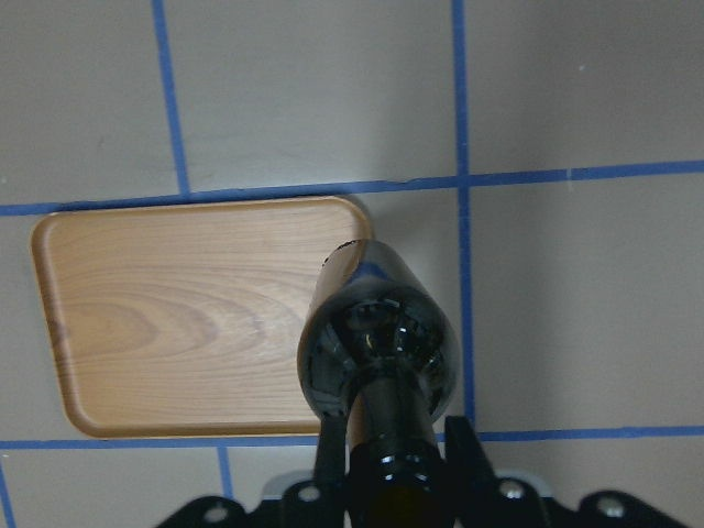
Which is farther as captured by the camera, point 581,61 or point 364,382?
point 581,61

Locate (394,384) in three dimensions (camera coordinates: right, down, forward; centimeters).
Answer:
(1.4, 4.5, 19.0)

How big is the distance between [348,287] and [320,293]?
0.03 meters

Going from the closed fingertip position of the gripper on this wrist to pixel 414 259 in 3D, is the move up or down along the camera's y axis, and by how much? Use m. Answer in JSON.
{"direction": "up", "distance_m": 0.062}

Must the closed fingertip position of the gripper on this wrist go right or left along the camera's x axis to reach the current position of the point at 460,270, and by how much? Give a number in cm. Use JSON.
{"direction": "right", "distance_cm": 7.9}

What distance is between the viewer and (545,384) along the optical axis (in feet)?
1.53

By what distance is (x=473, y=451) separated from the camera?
13.5 centimetres

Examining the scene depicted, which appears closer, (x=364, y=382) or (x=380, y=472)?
(x=380, y=472)

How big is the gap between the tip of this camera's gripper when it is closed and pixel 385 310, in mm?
72

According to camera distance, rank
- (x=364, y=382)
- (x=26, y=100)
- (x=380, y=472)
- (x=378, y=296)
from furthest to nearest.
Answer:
(x=26, y=100)
(x=378, y=296)
(x=364, y=382)
(x=380, y=472)

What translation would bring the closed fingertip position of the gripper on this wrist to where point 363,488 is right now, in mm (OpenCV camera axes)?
(-10, 3, -21)

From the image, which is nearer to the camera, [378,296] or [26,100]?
[378,296]

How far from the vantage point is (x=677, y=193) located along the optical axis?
42.1 cm

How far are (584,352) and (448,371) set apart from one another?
0.937ft

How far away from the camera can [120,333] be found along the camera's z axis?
482mm

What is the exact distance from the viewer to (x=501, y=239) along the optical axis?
44.0 centimetres

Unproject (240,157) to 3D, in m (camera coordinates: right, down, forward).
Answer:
(-0.101, -0.091, 0.440)

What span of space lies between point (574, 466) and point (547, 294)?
0.17 meters

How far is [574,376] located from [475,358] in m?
0.09

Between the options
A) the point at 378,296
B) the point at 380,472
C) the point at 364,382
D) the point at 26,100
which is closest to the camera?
the point at 380,472

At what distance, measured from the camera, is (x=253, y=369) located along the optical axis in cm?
48.0

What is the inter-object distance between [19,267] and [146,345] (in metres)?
0.14

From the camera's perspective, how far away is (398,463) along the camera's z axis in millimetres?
141

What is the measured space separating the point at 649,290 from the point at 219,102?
0.40m

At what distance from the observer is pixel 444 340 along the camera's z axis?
22.7 cm

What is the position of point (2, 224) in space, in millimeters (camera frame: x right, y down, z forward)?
(-327, -35, 468)

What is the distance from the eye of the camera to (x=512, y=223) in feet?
1.43
